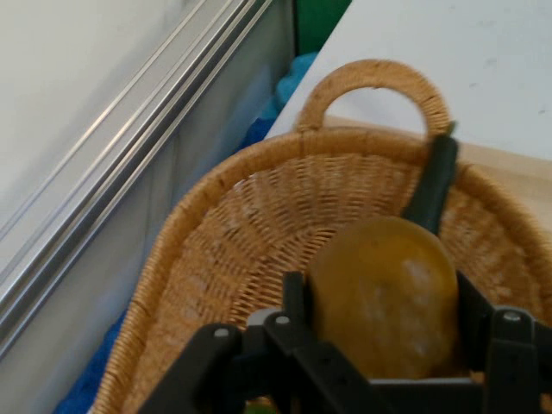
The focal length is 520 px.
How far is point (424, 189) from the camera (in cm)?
34.1
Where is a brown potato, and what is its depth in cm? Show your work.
Location: (385, 296)
Endpoints: (313, 297), (456, 297)
Size in pixels = 456 - 313 = 143 px
Physical size ≈ 4.3 cm
Depth = focal length · physical size / size in pixels = 520 · 4.3 / 143 = 15.6 cm
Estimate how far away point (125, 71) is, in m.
0.603
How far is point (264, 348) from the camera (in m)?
0.132
